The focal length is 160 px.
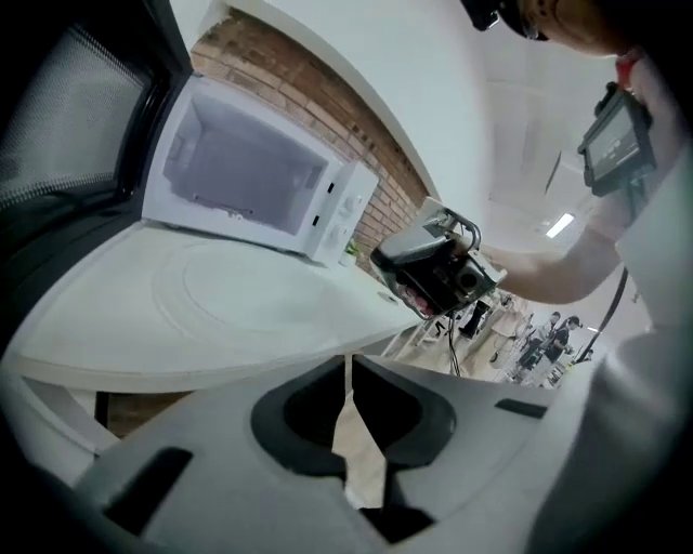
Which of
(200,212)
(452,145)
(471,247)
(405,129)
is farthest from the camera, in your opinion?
(452,145)

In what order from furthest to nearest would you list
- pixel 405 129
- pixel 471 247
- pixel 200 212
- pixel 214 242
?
pixel 405 129, pixel 214 242, pixel 200 212, pixel 471 247

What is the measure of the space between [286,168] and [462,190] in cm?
175.3

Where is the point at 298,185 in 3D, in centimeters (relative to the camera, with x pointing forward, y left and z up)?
(37.4, 12.0, 22.5)

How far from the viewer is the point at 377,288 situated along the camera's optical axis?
1.608ft

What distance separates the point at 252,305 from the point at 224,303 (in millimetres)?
32

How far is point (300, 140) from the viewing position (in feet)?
0.800

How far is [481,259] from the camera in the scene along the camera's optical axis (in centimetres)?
16.1

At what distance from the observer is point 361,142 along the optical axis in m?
0.667

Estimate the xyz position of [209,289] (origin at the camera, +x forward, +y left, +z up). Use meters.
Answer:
(0.157, 0.157, -0.017)

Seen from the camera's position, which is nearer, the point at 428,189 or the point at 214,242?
the point at 214,242

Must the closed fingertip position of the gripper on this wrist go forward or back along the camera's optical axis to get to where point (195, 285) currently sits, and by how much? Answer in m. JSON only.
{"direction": "forward", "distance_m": 0.036}

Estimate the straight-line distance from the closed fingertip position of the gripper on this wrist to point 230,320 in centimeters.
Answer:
12.6

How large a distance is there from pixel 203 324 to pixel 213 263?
4.78 inches

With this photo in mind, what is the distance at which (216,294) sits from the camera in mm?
156

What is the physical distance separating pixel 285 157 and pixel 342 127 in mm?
405

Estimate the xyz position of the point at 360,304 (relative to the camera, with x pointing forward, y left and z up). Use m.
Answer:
(0.323, -0.029, -0.061)

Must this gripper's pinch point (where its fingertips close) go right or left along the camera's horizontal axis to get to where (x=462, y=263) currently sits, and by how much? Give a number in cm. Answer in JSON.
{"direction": "right", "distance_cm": 12.9}

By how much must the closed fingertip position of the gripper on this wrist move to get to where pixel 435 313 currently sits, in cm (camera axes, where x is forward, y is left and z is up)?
(7.6, -10.4, 0.5)

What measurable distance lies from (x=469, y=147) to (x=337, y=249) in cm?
170.0

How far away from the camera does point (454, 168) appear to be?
1035mm

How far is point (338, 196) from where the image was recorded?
332mm

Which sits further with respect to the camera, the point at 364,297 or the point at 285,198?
the point at 285,198

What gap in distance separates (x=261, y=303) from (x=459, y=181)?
1.776 m

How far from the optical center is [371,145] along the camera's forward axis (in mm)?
706

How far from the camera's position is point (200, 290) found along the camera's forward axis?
14.6cm

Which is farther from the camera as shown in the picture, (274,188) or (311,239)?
(274,188)
